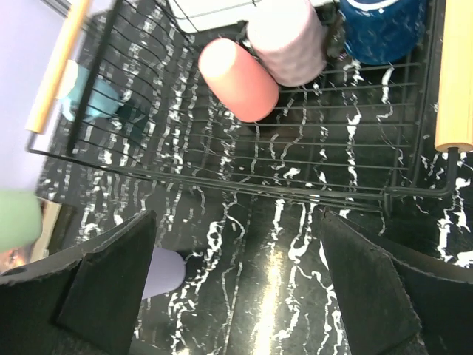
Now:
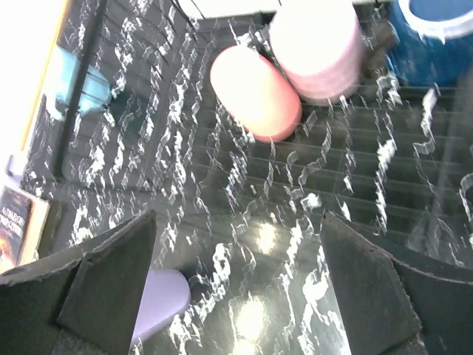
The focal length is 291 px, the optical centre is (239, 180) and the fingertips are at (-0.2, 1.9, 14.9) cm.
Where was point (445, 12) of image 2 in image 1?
out of view
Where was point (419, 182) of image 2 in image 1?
[382, 144]
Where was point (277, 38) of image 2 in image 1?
[252, 30]
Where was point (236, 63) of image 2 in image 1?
[221, 55]
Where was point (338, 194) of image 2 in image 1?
[314, 162]
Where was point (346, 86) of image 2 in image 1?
[315, 71]
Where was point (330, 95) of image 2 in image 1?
[303, 80]
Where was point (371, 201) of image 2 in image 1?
[343, 164]
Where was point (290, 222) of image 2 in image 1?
[275, 194]
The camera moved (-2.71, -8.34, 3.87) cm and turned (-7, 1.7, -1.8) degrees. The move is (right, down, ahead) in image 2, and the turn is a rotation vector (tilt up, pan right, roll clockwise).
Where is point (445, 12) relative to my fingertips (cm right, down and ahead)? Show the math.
In image 1: out of view, so can't triangulate
Estimated depth ≈ 22.9 cm
Right of the camera ≈ 16.4 cm
Down from the camera ≈ -13.5 cm
From the fingertips = (right, down, depth) - fingertips = (16.4, -13.5, 22.9) - (-0.2, 1.9, 14.9) = (16.6, -15.4, 8.0) cm
Between the fingers? no
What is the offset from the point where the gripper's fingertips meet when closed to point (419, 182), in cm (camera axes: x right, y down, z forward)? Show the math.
In image 1: (382, 144)
Lens distortion: small
Corrected for the turn = (382, 144) rotated by (7, -1.7, 1.8) degrees = (376, 112)
Disparity in y = 112 - 182 = -70 px
Pixels from centre = 112 - 180 = -68 px
Depth = (focal length * move down - pixels from centre * move ahead) / disparity = (291 * (-8.34) - (-68) * 3.87) / (-70) = (-2426.94 - (-263.16)) / (-70) = -2163.78 / (-70) = 30.9 cm
Right of the camera ≈ 19.4 cm
Down from the camera ≈ 0.2 cm
From the fingertips = (right, down, depth) - fingertips = (19.4, 0.2, 30.9) - (-0.2, 1.9, 14.9) = (19.6, -1.7, 16.0) cm
Between the fingers? no
